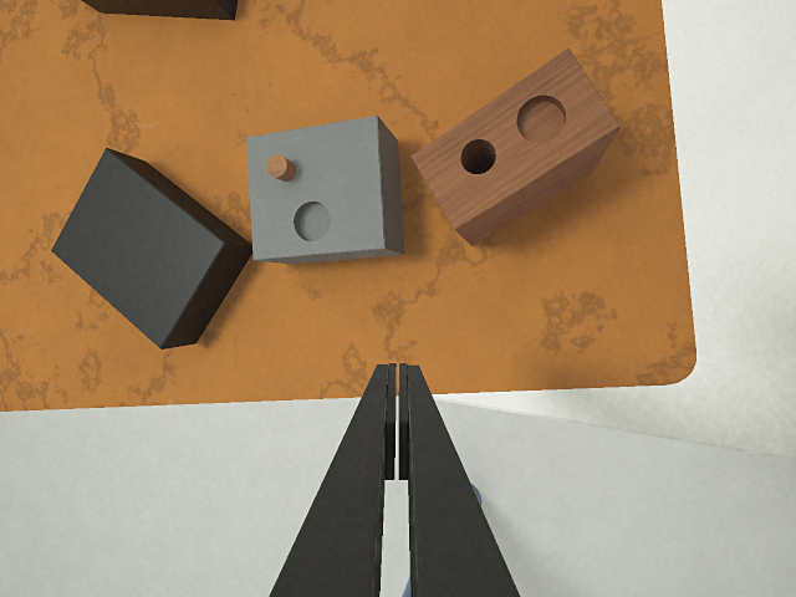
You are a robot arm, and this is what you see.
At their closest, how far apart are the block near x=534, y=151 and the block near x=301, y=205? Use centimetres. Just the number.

2.0

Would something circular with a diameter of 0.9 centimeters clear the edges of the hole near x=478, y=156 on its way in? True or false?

True

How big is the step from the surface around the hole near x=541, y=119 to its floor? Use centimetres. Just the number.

0.5

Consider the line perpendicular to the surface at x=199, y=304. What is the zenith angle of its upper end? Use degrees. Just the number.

90

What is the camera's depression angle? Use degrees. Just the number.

75

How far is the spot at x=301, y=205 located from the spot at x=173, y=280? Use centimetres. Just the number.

8.5

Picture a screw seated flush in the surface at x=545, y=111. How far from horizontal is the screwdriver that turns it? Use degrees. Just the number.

90

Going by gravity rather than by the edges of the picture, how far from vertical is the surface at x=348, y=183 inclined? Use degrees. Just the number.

90

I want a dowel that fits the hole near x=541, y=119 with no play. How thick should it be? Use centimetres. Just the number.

1.6

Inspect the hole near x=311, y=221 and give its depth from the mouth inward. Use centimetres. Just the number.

0.6

